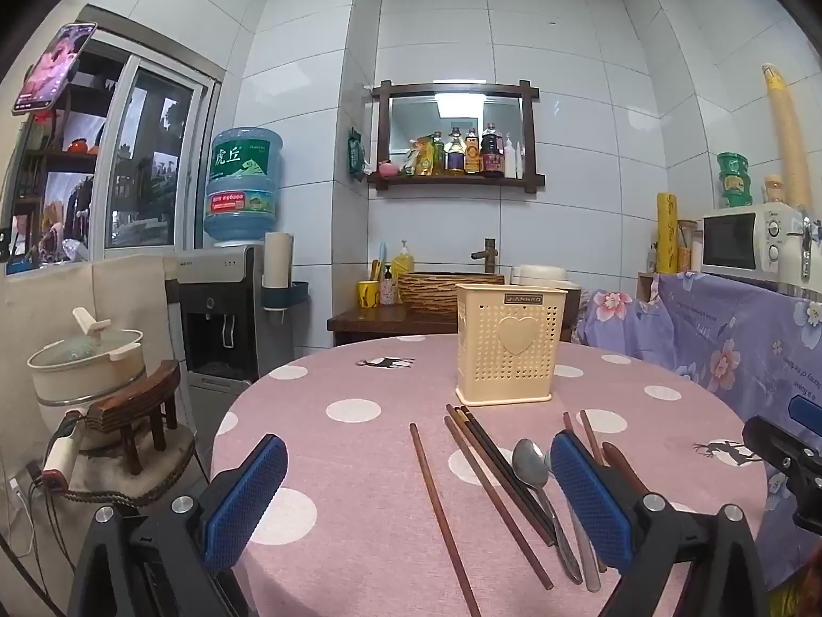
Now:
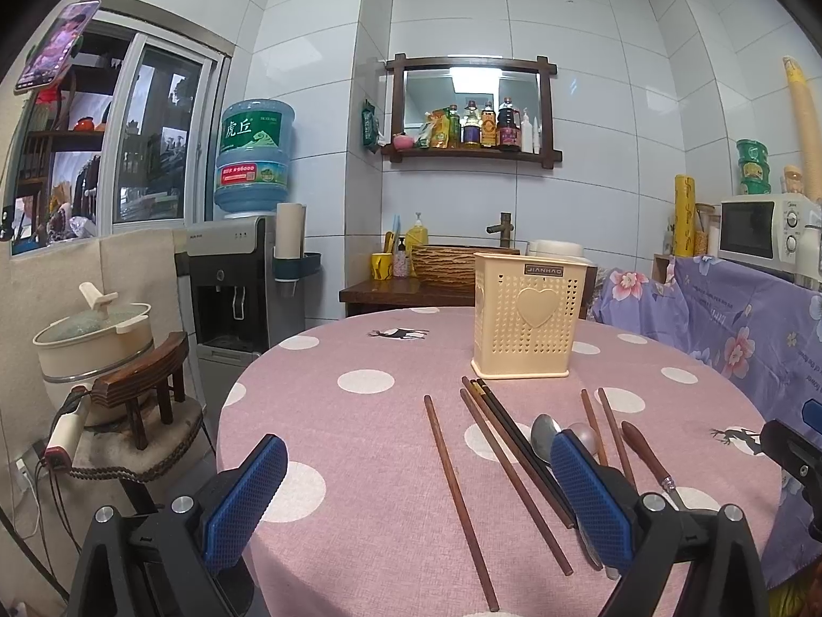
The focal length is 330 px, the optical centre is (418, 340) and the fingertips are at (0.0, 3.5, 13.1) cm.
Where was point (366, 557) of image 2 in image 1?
[356, 575]
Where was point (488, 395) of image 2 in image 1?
[471, 422]
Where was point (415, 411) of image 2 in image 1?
[401, 438]
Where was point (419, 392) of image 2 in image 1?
[404, 419]
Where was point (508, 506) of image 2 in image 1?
[490, 526]
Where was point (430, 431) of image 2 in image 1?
[415, 457]
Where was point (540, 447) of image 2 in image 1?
[521, 470]
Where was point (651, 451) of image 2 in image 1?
[632, 470]
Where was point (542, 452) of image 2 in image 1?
[524, 475]
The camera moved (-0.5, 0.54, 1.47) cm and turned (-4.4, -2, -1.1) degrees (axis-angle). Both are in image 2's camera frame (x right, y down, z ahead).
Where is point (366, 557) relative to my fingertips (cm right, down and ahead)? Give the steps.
In image 1: (356, 575)
Lens distortion: too large to triangulate
Depth ≈ 16.2 cm
Right of the camera ≈ -3.1 cm
Down from the camera ≈ 12.8 cm
Offset = (right, down, depth) - fingertips = (-3.1, 12.8, 16.2) - (0.0, 3.5, 13.1) = (-3.1, 9.3, 3.1) cm
Between the fingers? no
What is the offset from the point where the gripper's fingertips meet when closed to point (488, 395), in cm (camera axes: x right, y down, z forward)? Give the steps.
In image 1: (471, 422)
Lens distortion: small
With the camera's turn undone = (471, 422) rotated by (4.4, 2, 1.1) degrees = (481, 397)
Parallax in x = 481 - 488 = -7 px, too small to triangulate
Depth ≈ 35.6 cm
Right of the camera ≈ 7.7 cm
Down from the camera ≈ 6.1 cm
Offset = (right, down, depth) - fingertips = (7.7, 6.1, 35.6) - (0.0, 3.5, 13.1) = (7.7, 2.6, 22.5) cm
Between the fingers? no
